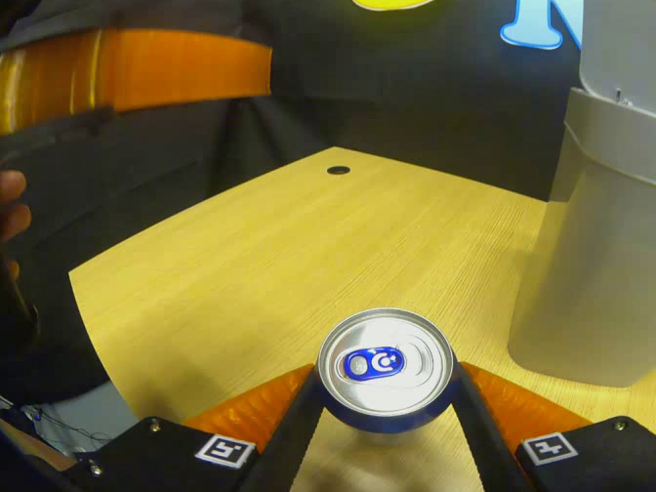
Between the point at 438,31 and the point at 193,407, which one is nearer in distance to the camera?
the point at 193,407

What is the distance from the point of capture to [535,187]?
0.515m

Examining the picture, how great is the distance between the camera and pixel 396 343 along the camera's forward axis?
13.3 centimetres

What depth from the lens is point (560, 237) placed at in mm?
184

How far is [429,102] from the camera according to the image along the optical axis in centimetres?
56.1

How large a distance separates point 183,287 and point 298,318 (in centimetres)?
18.5

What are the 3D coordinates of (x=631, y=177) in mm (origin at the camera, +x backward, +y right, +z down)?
(-116, 181, -48)

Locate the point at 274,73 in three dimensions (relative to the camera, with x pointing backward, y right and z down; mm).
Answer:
(-762, -179, -556)

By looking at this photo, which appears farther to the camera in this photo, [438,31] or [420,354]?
[438,31]

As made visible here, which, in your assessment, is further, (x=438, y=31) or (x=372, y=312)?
(x=438, y=31)

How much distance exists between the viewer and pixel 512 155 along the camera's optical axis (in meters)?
0.511

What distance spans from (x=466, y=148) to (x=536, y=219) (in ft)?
0.751

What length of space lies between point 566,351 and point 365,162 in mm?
649

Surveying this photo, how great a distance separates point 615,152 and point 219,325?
0.413 metres

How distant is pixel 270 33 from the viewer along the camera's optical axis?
0.675 meters

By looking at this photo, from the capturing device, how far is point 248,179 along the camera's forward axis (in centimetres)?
89.9

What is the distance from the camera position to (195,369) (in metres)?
0.290

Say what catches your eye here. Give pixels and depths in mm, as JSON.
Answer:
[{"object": "open-lidded garbage bin", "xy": [637, 248], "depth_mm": 132}, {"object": "upright pop can", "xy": [387, 366], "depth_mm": 126}]
